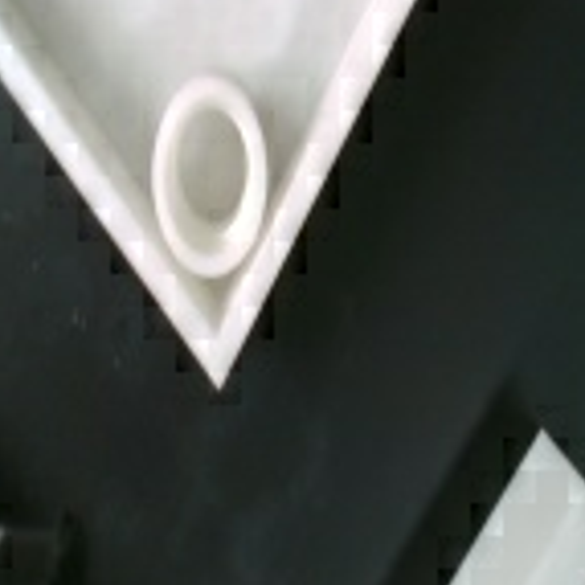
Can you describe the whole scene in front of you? I see a white, pointed piece with a raised rim reaching down from the top, with an oval ring nestled inside near its tip. At the lower right, the corner of another pale object comes into view. Both are set against a dark, nearly black background.
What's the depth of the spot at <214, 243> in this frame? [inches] 7.5
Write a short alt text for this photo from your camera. A white, V-shaped rimmed piece holding an oval ring, against a dark surface.
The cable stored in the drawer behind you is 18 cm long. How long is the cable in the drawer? 18 cm
